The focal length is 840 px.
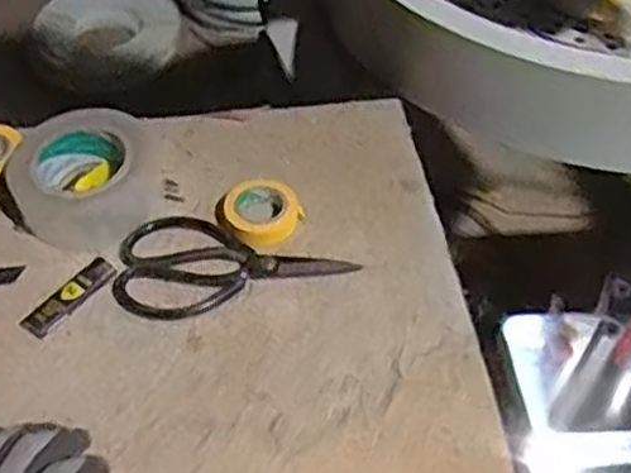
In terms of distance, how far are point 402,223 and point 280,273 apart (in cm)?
11.7

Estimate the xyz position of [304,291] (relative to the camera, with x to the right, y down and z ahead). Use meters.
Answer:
(-0.009, 0.043, 0.664)

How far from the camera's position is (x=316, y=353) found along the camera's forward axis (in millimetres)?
630

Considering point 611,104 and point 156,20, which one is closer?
point 611,104

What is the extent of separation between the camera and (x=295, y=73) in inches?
38.12

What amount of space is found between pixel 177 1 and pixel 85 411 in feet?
5.772

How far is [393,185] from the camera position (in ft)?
2.414

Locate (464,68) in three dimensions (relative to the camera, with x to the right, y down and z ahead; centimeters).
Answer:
(14.3, -16.1, 81.7)

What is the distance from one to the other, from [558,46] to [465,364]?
0.371m

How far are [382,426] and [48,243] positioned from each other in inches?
12.17

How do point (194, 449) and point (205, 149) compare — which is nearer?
point (194, 449)

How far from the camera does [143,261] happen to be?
2.222 ft

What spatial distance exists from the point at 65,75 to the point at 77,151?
1575mm

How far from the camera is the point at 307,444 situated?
1.907 feet

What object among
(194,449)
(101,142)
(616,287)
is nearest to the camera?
(194,449)

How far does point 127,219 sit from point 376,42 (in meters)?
0.328

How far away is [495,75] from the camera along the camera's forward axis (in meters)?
0.811

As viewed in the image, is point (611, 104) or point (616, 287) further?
point (616, 287)

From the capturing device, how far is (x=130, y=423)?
59.1 centimetres

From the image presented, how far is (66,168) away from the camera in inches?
28.37

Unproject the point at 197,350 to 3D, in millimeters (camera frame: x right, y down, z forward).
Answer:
(-89, 86, 634)

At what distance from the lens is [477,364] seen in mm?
624

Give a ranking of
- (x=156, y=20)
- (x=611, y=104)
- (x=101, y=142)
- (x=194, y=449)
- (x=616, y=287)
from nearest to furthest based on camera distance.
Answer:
(x=194, y=449) < (x=101, y=142) < (x=611, y=104) < (x=616, y=287) < (x=156, y=20)
